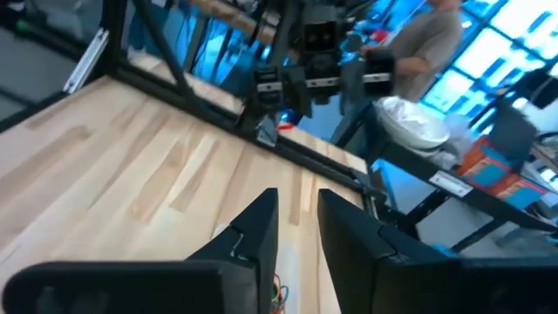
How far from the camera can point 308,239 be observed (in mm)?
586

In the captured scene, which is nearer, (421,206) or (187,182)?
(187,182)

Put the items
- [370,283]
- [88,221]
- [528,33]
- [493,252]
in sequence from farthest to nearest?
[528,33] → [493,252] → [88,221] → [370,283]

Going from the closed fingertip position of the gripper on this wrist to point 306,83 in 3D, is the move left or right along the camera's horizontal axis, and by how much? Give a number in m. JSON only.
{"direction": "right", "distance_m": 0.024}

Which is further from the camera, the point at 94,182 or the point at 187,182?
the point at 187,182

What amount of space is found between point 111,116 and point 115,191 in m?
0.199

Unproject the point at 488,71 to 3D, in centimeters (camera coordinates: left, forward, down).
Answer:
(-295.5, 393.1, -119.1)

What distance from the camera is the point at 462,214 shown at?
2837 millimetres

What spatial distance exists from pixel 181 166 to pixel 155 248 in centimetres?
18.9

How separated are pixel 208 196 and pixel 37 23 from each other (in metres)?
0.593

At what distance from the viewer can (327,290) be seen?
515mm

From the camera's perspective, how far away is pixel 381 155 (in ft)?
4.236

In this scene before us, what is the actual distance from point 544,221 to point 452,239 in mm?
1126

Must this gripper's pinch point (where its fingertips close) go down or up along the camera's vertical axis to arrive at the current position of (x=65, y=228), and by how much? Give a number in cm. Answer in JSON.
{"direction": "down", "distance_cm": 8.3}

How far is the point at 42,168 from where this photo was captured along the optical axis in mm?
439

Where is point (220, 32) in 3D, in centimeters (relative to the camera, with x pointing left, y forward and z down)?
(33.5, 164.5, -71.8)

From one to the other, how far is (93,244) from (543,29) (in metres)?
5.223

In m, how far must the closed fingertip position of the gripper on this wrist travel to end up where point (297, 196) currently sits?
0.568

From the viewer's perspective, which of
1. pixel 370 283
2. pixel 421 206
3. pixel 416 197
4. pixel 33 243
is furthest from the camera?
pixel 416 197

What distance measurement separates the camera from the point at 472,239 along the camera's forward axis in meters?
1.521

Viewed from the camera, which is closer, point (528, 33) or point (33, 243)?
point (33, 243)

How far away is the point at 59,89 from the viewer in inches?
22.94

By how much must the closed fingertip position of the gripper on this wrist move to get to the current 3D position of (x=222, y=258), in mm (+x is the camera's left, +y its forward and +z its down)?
(22, -52, 2)

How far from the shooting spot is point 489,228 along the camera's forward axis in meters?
1.453

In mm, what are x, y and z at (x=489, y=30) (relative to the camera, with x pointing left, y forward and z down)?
(-2809, 3721, -1670)

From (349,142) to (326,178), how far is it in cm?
84.1

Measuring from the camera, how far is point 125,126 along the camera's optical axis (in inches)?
23.01
